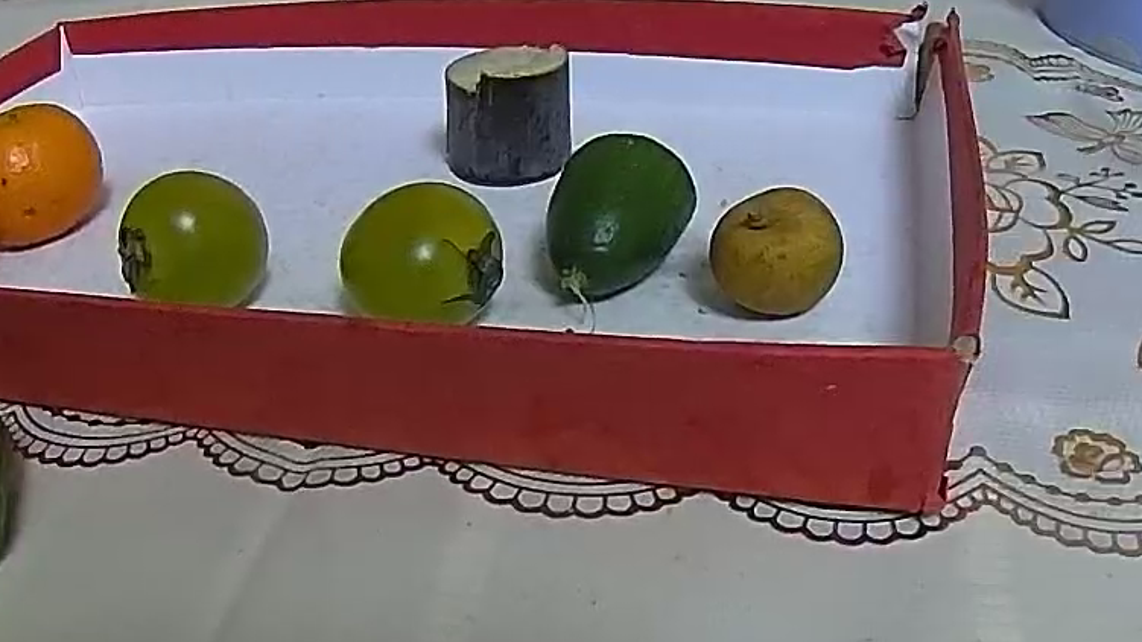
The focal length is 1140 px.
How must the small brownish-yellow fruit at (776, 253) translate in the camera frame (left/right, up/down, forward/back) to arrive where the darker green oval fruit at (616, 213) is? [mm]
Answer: Left 33 millimetres, up 10 millimetres, forward 13 millimetres.
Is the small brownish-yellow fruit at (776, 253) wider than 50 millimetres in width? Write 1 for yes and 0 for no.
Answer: 0
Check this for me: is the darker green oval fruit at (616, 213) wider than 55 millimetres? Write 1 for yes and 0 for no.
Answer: 0
